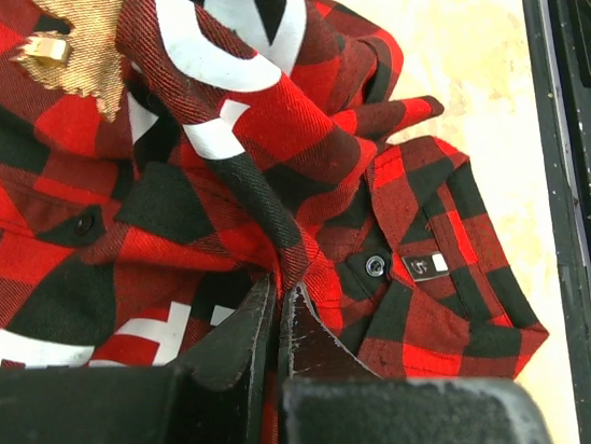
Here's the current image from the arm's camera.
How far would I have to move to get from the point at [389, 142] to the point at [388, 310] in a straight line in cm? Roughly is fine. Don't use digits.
thirteen centimetres
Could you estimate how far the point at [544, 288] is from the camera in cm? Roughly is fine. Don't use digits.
thirty centimetres
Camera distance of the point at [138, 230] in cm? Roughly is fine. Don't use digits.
fifteen centimetres
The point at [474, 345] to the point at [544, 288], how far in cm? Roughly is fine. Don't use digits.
ten centimetres
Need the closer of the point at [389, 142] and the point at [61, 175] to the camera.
the point at [61, 175]
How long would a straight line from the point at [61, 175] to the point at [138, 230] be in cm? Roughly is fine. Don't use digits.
eleven centimetres
